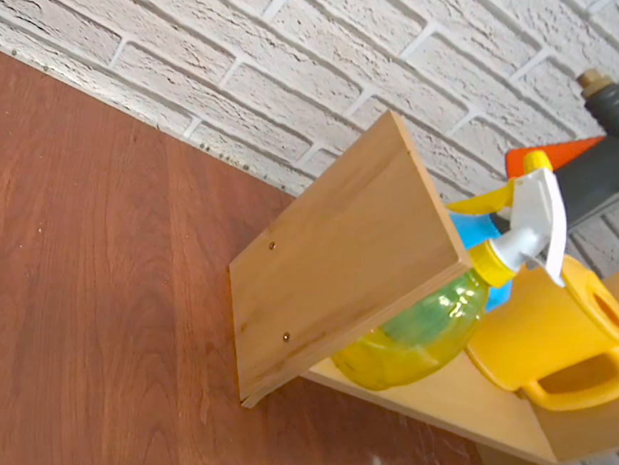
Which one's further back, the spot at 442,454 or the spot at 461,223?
spot at 442,454
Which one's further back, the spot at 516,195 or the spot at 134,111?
spot at 134,111
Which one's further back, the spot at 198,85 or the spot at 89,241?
spot at 198,85
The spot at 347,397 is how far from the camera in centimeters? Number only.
55.1
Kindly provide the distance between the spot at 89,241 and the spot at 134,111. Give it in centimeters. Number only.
25.0
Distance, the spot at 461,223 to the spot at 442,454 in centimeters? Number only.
26.5
